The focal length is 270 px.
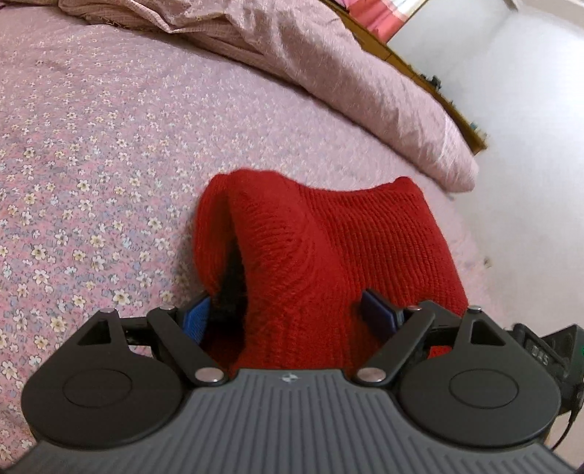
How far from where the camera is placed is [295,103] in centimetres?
50.3

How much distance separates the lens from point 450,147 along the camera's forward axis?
78.0cm

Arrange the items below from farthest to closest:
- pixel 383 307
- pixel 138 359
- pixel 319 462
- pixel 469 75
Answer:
1. pixel 469 75
2. pixel 383 307
3. pixel 138 359
4. pixel 319 462

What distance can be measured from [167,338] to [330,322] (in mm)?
75

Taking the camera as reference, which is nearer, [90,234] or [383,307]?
[383,307]

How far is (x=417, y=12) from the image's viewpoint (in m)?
1.773

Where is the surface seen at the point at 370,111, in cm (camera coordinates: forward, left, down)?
(60.2, -19.2, -30.5)

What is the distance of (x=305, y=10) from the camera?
2.344ft

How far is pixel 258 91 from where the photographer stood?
44.5 centimetres

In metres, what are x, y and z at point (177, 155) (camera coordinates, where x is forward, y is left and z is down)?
(0.250, 0.115, -0.081)

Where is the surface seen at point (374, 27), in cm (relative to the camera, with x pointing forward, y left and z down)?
(192.3, -77.0, -194.3)

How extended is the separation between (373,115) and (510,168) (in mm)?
1683

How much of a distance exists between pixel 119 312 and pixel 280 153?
29.2cm

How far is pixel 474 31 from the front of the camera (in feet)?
5.590

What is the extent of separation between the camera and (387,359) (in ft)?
0.221

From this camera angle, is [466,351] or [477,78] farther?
[477,78]

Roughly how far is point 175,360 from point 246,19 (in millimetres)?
558

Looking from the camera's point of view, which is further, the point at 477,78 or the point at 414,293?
the point at 477,78

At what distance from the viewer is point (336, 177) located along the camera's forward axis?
0.427 metres

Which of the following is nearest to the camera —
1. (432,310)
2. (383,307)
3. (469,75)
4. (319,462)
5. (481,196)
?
(319,462)

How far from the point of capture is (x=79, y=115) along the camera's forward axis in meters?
0.196

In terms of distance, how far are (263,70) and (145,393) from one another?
604mm

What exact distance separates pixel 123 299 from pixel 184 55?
437 mm
